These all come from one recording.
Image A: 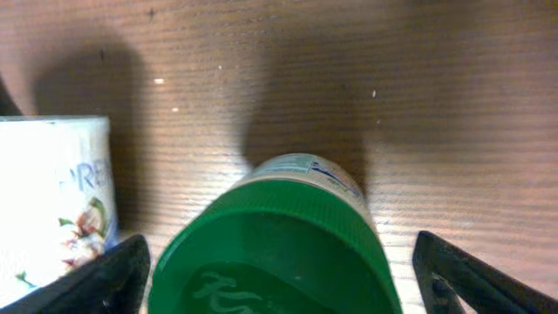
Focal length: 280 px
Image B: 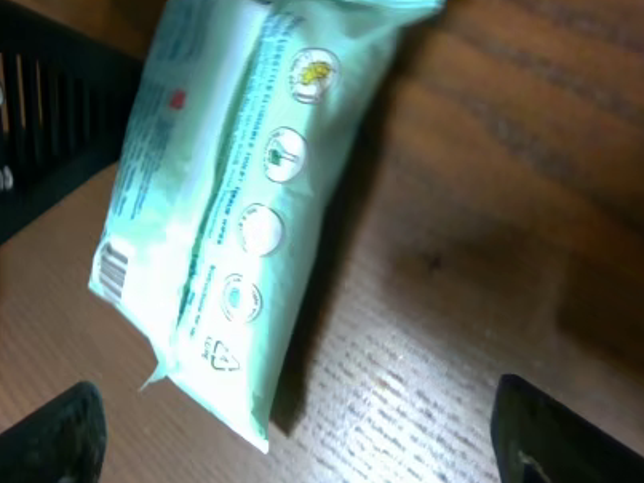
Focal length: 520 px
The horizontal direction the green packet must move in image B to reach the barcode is left.
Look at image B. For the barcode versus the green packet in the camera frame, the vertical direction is down.
